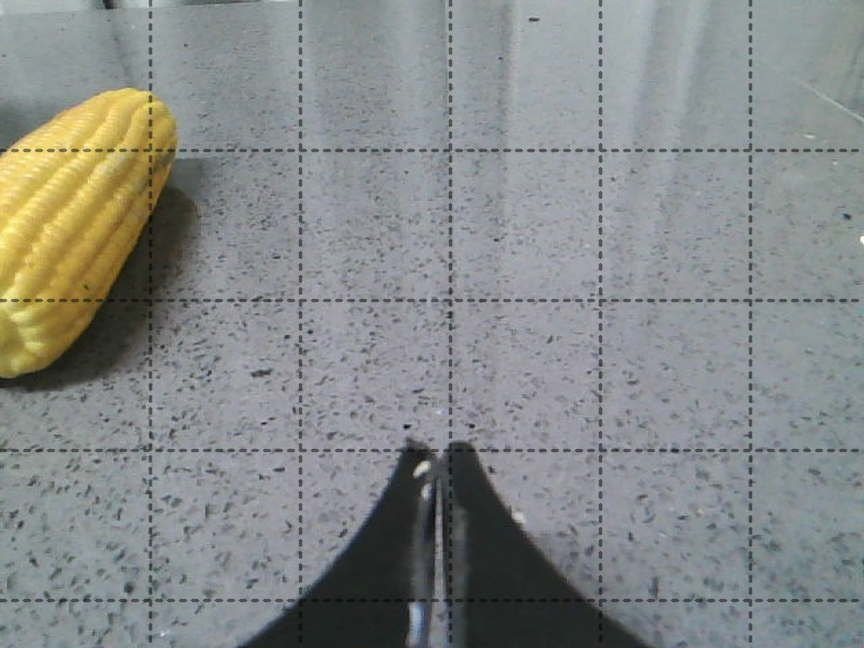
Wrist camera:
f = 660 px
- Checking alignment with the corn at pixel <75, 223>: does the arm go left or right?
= left
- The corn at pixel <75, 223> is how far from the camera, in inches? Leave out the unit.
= 7.9
